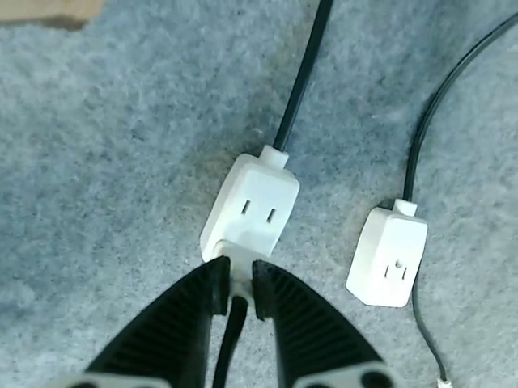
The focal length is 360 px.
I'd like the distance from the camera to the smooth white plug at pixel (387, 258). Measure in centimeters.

18.3

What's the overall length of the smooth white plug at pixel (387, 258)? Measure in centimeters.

5.6

